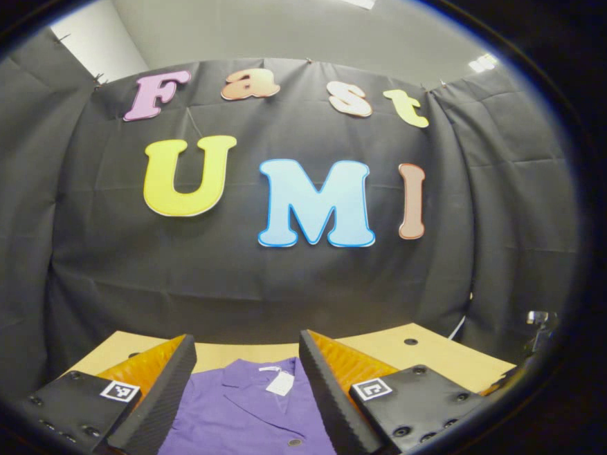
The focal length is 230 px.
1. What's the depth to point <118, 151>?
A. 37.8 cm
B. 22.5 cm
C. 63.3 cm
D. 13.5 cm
C
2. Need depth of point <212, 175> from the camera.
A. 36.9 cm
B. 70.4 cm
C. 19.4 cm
B
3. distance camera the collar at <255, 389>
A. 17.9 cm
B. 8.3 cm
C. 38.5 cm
C
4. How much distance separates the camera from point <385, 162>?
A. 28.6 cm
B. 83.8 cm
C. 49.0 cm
B
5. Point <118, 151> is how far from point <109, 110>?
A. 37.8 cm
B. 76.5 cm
A
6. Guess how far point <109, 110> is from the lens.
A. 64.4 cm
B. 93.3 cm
A
